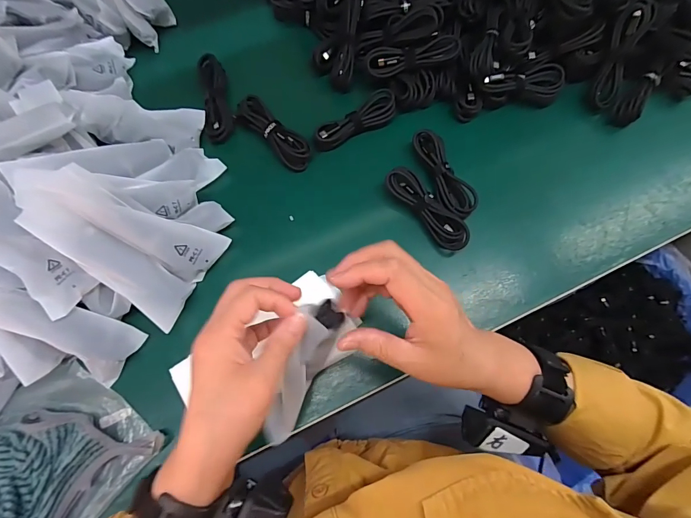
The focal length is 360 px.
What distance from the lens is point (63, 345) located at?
1.089ft

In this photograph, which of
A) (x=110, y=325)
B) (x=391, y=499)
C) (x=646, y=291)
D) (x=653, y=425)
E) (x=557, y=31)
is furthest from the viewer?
(x=646, y=291)

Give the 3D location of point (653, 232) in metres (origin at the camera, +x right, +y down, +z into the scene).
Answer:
(0.341, -0.029, 0.400)

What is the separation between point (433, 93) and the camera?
442 mm

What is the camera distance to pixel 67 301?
333 millimetres

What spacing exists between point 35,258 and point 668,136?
710 mm

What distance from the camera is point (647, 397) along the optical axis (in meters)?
0.282

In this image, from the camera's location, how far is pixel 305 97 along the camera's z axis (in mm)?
468

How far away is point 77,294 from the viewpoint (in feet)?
1.101

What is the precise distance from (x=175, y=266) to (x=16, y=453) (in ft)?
0.693

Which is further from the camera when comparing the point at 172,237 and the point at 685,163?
the point at 685,163

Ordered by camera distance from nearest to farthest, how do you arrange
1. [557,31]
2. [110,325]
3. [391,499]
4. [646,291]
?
1. [391,499]
2. [110,325]
3. [557,31]
4. [646,291]

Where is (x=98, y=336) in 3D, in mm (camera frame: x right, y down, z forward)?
(-234, 73, 343)

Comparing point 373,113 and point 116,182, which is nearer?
point 116,182

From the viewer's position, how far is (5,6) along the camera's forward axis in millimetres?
400

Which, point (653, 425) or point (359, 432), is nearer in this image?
point (653, 425)

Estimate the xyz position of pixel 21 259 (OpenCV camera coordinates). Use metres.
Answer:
(-0.294, 0.001, 0.329)

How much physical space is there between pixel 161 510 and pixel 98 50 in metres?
0.487

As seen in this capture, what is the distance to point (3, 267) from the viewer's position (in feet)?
1.078

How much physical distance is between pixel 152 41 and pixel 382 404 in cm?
57.3

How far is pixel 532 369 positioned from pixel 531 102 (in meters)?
0.335

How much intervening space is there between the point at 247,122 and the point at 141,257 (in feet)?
0.655

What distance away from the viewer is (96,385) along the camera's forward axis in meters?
0.349
